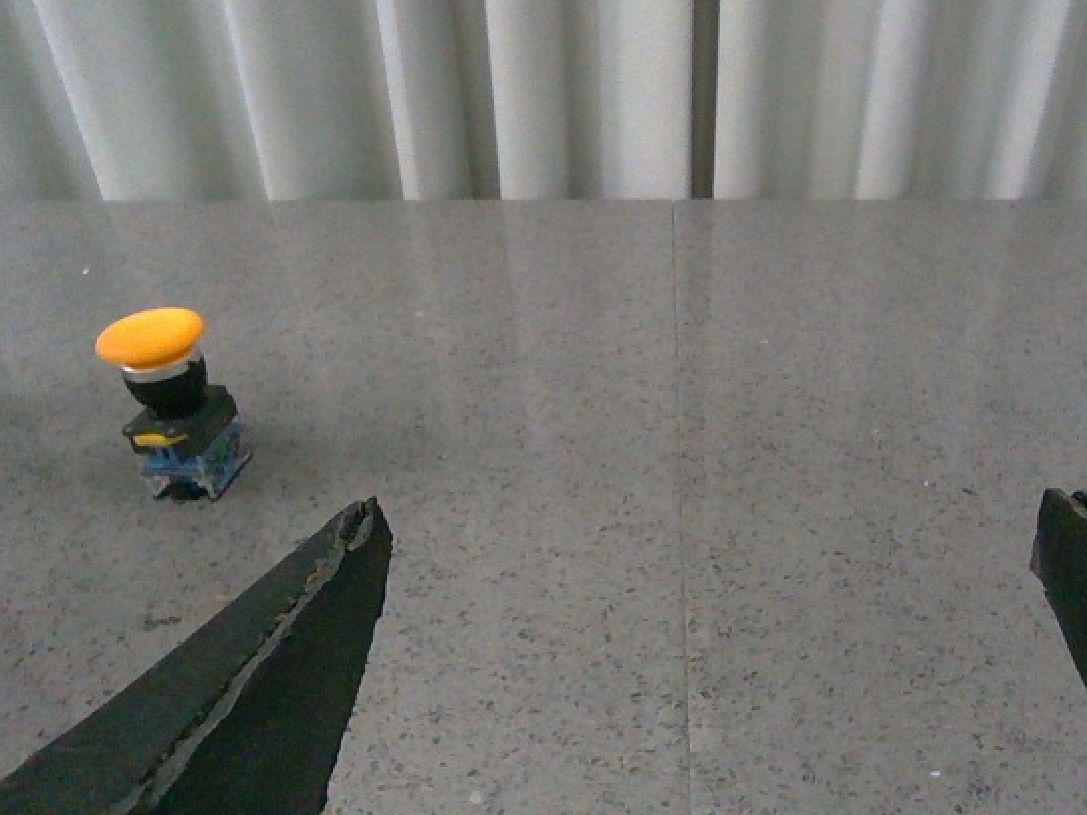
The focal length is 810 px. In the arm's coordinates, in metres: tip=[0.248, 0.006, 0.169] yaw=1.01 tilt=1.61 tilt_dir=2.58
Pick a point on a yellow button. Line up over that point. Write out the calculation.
Yellow button: pixel (168, 404)
Spot straight below the gripper: below the picture
Offset right in the picture ≈ -0.199 m
Offset up in the picture ≈ 0.198 m
Picture right, in the arm's axes = (cos(yaw), sin(yaw)) = (cos(1.01), sin(1.01)) = (0.532, 0.847)
Picture up, in the arm's axes = (-sin(yaw), cos(yaw)) = (-0.847, 0.532)
Move = offset right * picture right + offset up * picture up = -0.199 * (0.532, 0.847) + 0.198 * (-0.847, 0.532) = (-0.274, -0.063) m
Target = tip + move = (0.248, 0.006) + (-0.274, -0.063) = (-0.026, -0.057) m
Distance to move = sqrt((-0.274)^2 + (-0.063)^2) = 0.281 m
Already lined up (within 0.02 m)? 0.281 >= 0.02, so no
